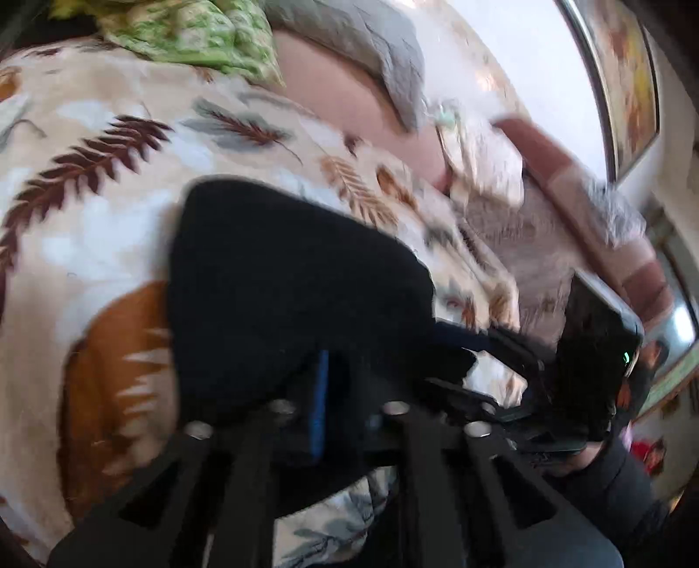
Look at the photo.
**Need depth of the pink sheet at (358, 104) from the camera. Use inches.**
21.1

**Tell me if the point at (317, 183) is nearer to the camera than 6 in.**
no

**Estimate depth: the point at (563, 240). Use inches.**
22.4

**what's the real distance the pink sheet at (358, 104) to the point at (454, 414)
Use inches.**
25.5

**Which is more close to camera, the point at (213, 84) or the point at (122, 249)?**
point at (122, 249)

